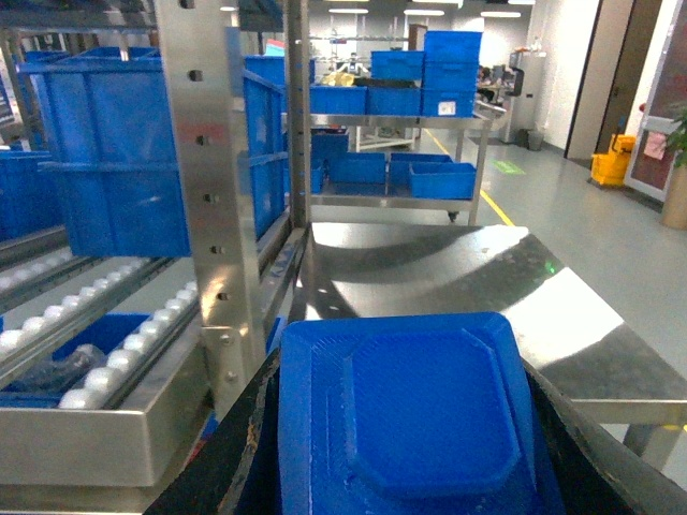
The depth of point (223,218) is 397 mm.
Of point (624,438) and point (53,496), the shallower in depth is point (53,496).
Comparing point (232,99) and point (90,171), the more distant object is point (90,171).
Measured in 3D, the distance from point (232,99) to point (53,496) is 357 mm.
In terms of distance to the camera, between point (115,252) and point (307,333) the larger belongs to point (115,252).
